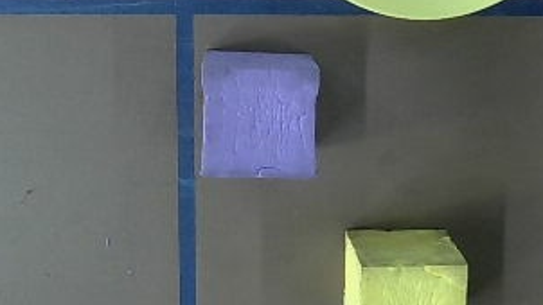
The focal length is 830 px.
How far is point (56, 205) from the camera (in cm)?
49.5
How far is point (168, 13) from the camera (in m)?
0.470
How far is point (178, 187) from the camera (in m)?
0.495
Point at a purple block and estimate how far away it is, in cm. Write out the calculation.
Location: (258, 94)
Edge pixels: (258, 176), (261, 54)
Size in the image = sqrt((261 - 258)^2 + (176 - 54)^2) = 122 px
True size ≈ 6.6 cm
Depth = focal length * true size / size in the image = 830 * 6.6 / 122 = 44.9 cm
